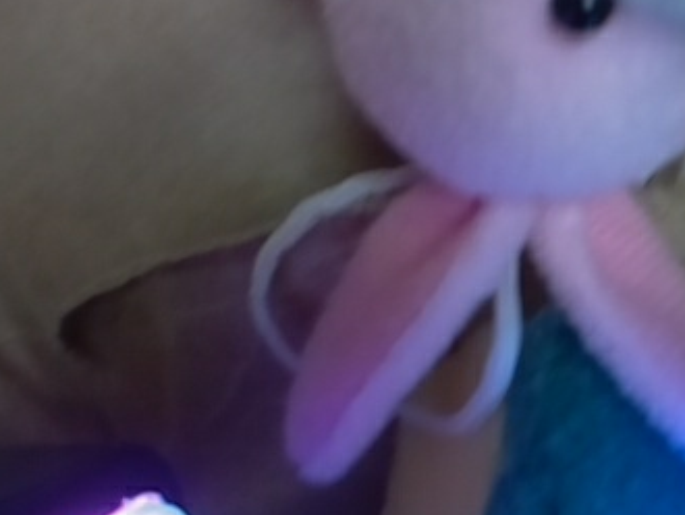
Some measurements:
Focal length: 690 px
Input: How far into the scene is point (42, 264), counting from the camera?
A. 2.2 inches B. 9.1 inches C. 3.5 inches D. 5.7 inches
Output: C
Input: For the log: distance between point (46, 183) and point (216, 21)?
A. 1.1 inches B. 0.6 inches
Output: A
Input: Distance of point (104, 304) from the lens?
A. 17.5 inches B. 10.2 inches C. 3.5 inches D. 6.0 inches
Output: C
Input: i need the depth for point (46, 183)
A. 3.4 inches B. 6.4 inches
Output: A
